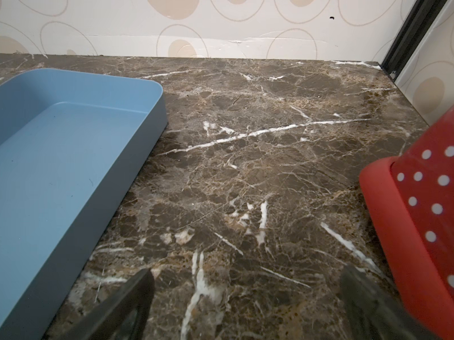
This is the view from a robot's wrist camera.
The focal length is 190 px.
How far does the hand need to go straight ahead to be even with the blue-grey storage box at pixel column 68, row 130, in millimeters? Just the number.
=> 164
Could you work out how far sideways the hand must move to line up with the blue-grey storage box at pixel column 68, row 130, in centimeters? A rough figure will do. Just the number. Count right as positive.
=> -22
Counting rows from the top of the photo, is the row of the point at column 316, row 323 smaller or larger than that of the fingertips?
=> larger
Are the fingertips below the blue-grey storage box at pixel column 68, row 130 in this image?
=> yes
